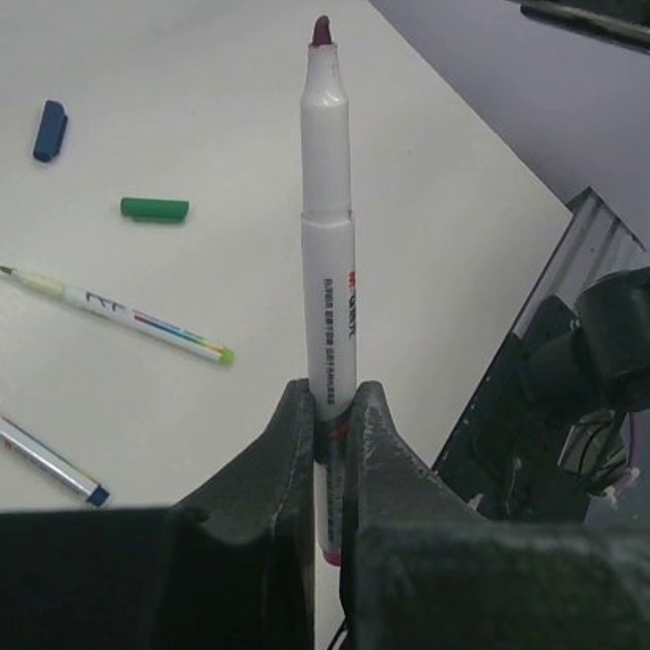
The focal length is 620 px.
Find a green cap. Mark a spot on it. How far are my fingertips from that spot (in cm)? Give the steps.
Where the fingertips would meet: pixel (340, 394), depth ~ 14.8 cm
Green cap: pixel (156, 210), depth ~ 39.1 cm
Ahead = object depth - fingertip depth = 39.1 - 14.8 = 24.3 cm
Right of the fingertips ~ -13.0 cm
Down from the fingertips ~ -7.6 cm
Straight-line distance = sqrt(ahead**2 + right**2 + down**2) = sqrt(24.3**2 + (-13.0)**2 + (-7.6)**2) = 28.6 cm
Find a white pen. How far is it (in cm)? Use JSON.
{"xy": [328, 225], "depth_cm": 11.0}
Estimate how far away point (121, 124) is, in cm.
41.5
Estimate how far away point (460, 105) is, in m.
0.66
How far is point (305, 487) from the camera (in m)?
0.09
